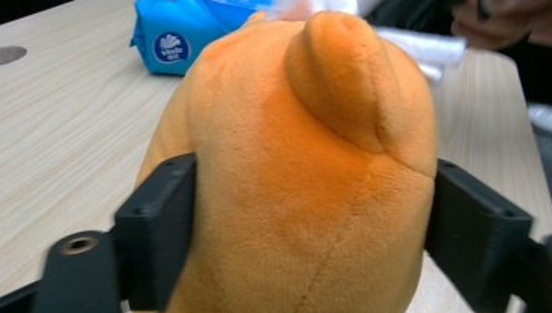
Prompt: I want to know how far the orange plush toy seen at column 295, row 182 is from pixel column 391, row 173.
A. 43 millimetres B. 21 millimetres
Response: B

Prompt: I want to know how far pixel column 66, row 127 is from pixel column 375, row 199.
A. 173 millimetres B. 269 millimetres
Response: B

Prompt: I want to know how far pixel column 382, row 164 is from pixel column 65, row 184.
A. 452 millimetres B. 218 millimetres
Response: B

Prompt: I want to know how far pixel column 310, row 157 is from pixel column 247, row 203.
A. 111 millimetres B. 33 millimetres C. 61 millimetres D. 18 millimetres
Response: D

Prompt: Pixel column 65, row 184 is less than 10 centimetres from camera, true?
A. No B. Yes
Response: A

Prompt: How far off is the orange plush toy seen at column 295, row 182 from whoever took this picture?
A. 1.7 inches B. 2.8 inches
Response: B

